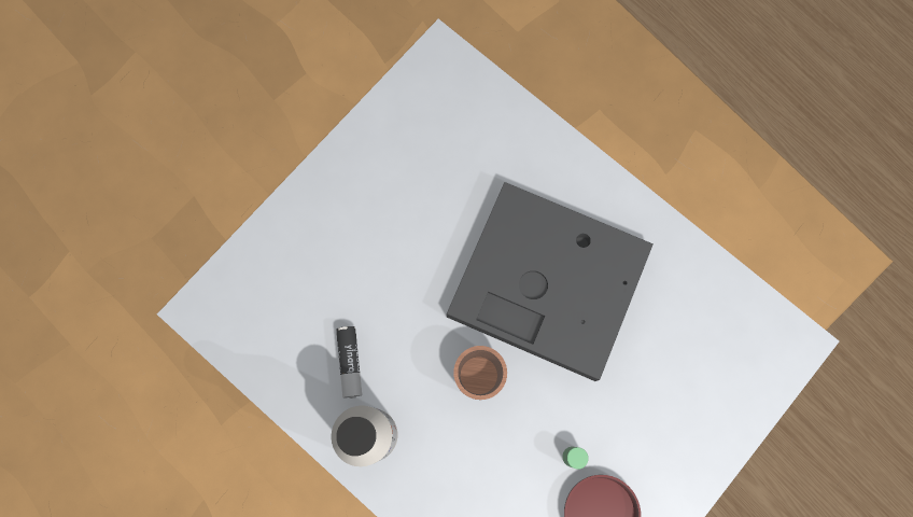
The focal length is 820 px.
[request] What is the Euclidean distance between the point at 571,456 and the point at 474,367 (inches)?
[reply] 5 inches
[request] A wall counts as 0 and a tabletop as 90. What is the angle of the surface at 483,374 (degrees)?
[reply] 90°
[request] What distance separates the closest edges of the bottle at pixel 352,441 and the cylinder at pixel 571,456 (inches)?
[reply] 6 inches
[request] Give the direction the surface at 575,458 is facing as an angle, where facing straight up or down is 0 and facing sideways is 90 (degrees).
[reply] 1°
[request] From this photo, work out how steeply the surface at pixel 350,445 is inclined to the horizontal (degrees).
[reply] 0°
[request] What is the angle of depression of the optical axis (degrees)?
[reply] 78°
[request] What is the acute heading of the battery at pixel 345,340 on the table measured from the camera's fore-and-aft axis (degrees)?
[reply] 10°
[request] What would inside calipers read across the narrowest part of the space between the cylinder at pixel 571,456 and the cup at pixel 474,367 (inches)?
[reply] 3 inches
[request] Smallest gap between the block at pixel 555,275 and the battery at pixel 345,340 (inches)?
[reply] 3 inches
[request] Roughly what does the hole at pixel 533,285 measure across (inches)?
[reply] 1 inch
